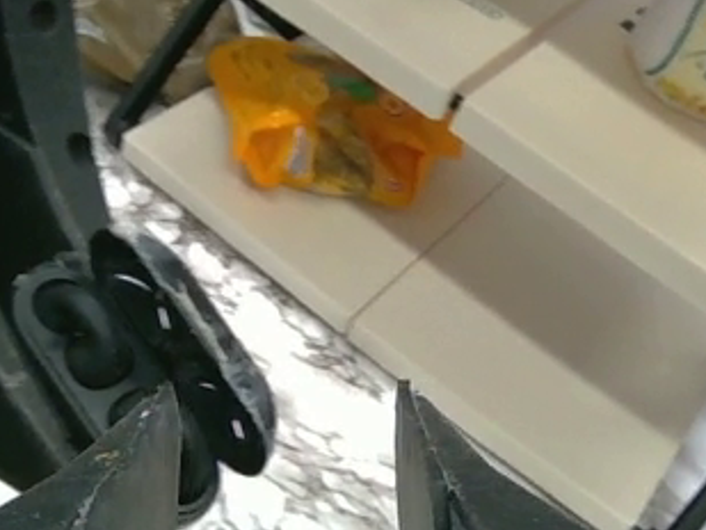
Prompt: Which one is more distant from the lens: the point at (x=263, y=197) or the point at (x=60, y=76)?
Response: the point at (x=263, y=197)

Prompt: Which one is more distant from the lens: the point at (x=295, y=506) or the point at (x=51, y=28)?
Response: the point at (x=295, y=506)

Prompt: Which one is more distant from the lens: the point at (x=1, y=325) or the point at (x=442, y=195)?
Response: the point at (x=442, y=195)

